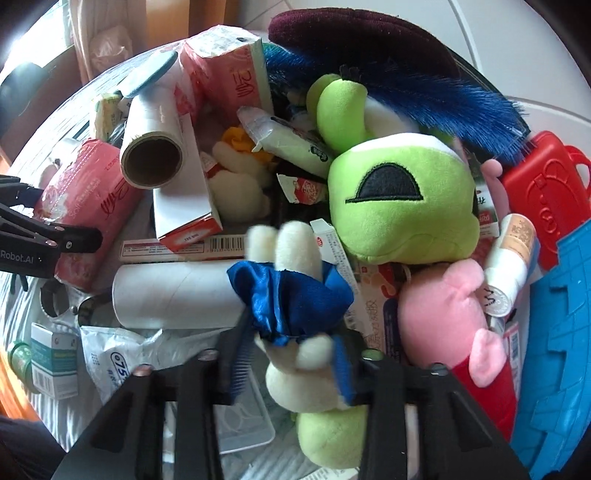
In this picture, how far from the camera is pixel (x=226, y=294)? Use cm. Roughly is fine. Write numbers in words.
twelve centimetres

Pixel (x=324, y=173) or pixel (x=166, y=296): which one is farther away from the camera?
pixel (x=324, y=173)

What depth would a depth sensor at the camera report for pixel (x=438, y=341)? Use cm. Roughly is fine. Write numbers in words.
thirteen centimetres

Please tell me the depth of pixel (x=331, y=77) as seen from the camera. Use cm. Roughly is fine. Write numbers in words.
fifteen centimetres

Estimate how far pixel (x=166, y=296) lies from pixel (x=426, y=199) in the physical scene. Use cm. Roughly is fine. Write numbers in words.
sixteen centimetres

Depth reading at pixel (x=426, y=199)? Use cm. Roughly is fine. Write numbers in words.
eleven centimetres

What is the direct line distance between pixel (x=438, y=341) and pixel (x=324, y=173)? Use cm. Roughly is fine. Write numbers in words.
sixteen centimetres

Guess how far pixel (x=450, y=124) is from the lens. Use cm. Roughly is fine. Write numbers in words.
thirteen centimetres

